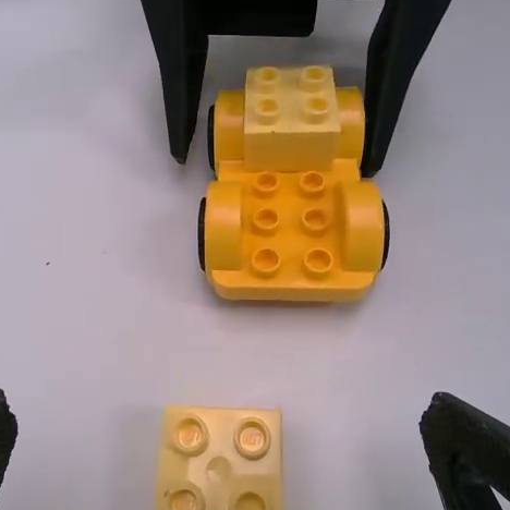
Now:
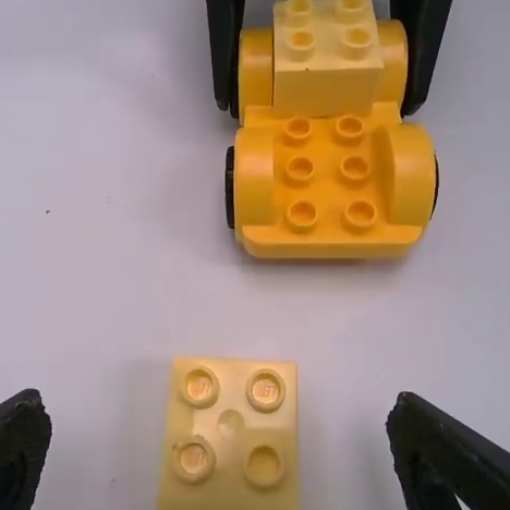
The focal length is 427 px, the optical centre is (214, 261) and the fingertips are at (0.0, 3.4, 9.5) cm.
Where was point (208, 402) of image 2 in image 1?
[198, 450]
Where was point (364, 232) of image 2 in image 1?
[322, 278]
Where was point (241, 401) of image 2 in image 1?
[229, 449]
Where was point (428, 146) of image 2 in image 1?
[379, 201]
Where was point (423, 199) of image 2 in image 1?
[373, 248]
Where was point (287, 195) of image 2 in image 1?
[253, 243]
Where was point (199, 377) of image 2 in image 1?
[190, 426]
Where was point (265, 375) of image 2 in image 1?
[251, 423]
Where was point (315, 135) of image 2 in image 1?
[281, 189]
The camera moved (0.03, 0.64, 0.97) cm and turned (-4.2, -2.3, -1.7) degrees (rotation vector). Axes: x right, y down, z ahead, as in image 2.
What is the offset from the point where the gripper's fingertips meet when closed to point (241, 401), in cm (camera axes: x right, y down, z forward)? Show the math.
Match in image 1: (229, 449)
Lens distortion: small
Corrected for the turn = (229, 449) rotated by (4.2, 2.3, 1.7) degrees = (241, 414)
Shift in y = 414 - 401 = 13 px
Pixels from centre = 414 - 261 = 153 px
Depth = (focal length * move down - pixels from centre * move ahead) / shift = (427 * 0.64 - 153 * 0.97) / 13 = (273.28 - 148.41) / 13 = 124.87 / 13 = 9.6 cm
Right of the camera = (x - centre x) * depth / focal length = (241 - 214) * 9.6 / 427 = 0.6 cm
Down from the camera = (y - centre y) * depth / focal length = (401 - 261) * 9.6 / 427 = 3.1 cm
From the fingertips = (right, down, depth) - fingertips = (0.6, 3.1, 9.6) - (0.0, 3.4, 9.5) = (0.6, -0.3, 0.1) cm
If I closed now, would that point be between the fingertips? yes
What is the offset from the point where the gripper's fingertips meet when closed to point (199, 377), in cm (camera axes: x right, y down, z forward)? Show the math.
Match in image 1: (190, 426)
Lens distortion: small
Corrected for the turn = (190, 426) rotated by (4.2, 2.3, 1.7) degrees = (203, 390)
Shift in y = 390 - 377 = 13 px
Pixels from centre = 390 - 261 = 129 px
Depth = (focal length * move down - pixels from centre * move ahead) / shift = (427 * 0.64 - 129 * 0.97) / 13 = (273.28 - 125.13) / 13 = 148.15 / 13 = 11.4 cm
Right of the camera = (x - centre x) * depth / focal length = (199 - 214) * 11.4 / 427 = -0.4 cm
Down from the camera = (y - centre y) * depth / focal length = (377 - 261) * 11.4 / 427 = 3.1 cm
From the fingertips = (right, down, depth) - fingertips = (-0.4, 3.1, 11.4) - (0.0, 3.4, 9.5) = (-0.4, -0.3, 1.9) cm
If I closed now, would that point be between the fingertips? no
